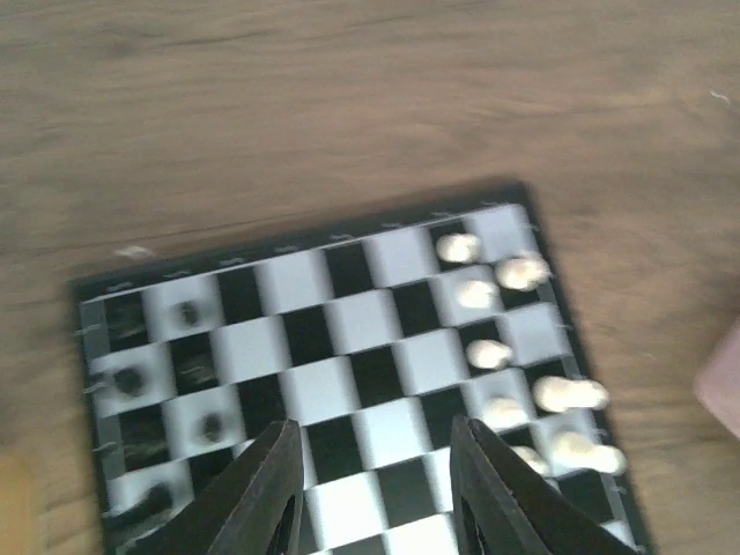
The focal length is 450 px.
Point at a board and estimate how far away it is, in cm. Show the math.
Pixel: (338, 328)
Edges: (98, 479), (587, 363)
Size in pixels = √((587 - 98)² + (479 - 363)²) = 503 px
Physical size ≈ 27.6 cm
Depth = focal length × physical size / size in pixels = 450 × 27.6 / 503 = 24.7 cm
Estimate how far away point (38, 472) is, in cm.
24.2
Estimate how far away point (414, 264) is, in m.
0.270
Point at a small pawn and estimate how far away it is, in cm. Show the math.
Pixel: (556, 393)
Edges: (571, 379), (571, 408)
Size in pixels = 408 - 379 = 29 px
Physical size ≈ 1.6 cm
Depth = focal length × physical size / size in pixels = 450 × 1.6 / 29 = 24.8 cm
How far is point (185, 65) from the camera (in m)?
0.304
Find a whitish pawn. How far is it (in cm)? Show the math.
Pixel: (458, 248)
Edges: (437, 248), (479, 248)
Size in pixels = 479 - 437 = 42 px
Physical size ≈ 2.6 cm
Depth = focal length × physical size / size in pixels = 450 × 2.6 / 42 = 27.9 cm
